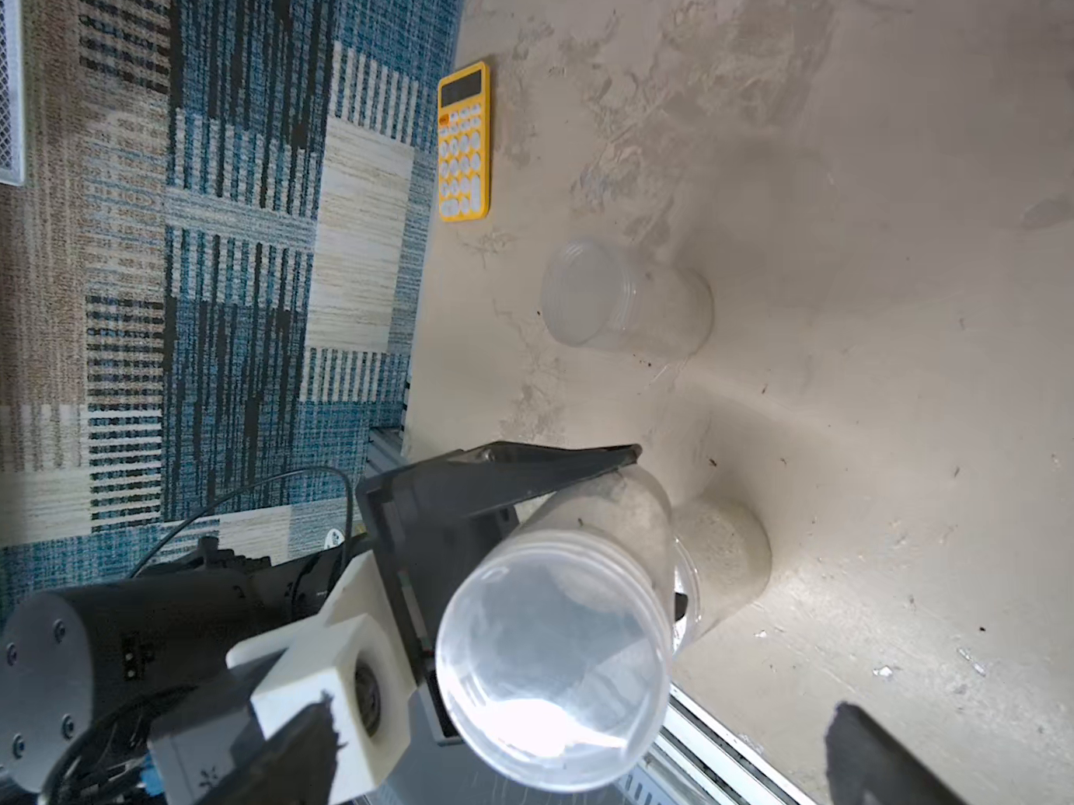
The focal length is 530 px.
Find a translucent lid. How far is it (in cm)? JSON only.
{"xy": [552, 641], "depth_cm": 11.6}
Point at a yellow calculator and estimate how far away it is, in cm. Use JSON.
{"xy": [464, 158], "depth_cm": 57.1}
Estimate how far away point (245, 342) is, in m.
0.618
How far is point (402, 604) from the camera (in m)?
0.195
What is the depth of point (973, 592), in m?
0.303
